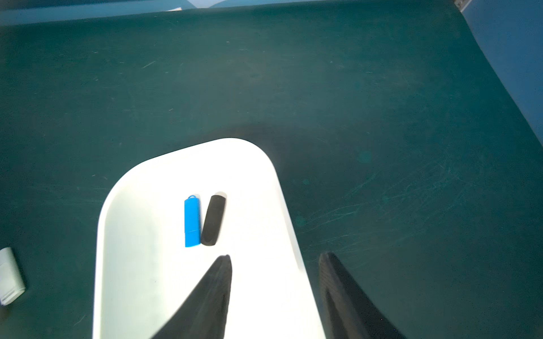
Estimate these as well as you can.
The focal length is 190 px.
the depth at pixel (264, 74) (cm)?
32.2 centimetres

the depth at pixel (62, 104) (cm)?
30.7 centimetres

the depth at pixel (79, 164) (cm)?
26.8 centimetres

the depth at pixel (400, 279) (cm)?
21.1 centimetres

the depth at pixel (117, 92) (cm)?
31.4 centimetres

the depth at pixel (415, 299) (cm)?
20.4 centimetres

